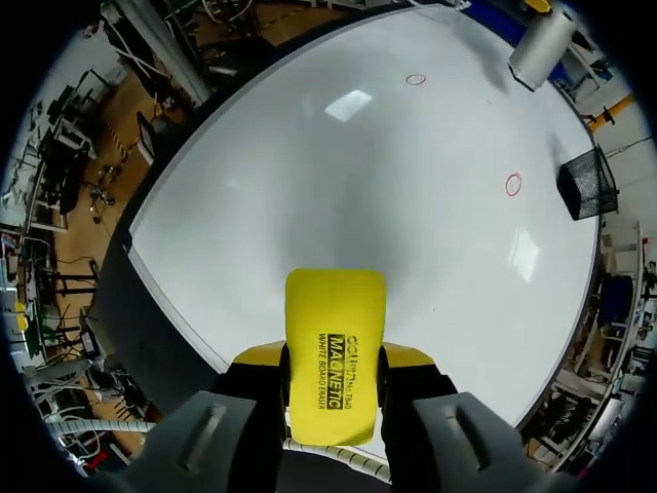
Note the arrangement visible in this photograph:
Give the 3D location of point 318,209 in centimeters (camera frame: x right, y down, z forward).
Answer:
(-1.2, -3.5, 17.5)

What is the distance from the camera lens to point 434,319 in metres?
0.17

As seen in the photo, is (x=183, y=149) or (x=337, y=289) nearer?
(x=337, y=289)

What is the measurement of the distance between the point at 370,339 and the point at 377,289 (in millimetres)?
23

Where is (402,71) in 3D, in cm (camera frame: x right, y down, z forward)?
(8.5, -22.1, 18.7)

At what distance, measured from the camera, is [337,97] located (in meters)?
0.18

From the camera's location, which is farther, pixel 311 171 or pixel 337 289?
pixel 311 171

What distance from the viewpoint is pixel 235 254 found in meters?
0.17

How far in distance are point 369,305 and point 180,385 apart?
240 mm

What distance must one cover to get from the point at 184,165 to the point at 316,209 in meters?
0.16

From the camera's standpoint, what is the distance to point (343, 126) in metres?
0.18

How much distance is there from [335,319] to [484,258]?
16.4cm

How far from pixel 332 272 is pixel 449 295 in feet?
0.42

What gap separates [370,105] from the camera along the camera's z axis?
0.599 feet

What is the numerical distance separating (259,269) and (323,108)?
167 mm

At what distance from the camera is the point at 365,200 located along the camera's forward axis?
175 millimetres

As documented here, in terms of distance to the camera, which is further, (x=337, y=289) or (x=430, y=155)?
(x=430, y=155)

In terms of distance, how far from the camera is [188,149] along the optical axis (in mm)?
183

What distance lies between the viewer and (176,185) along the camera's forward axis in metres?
0.18

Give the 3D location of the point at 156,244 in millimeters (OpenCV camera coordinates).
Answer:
(-191, -7, 175)

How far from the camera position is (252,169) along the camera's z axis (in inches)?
7.04
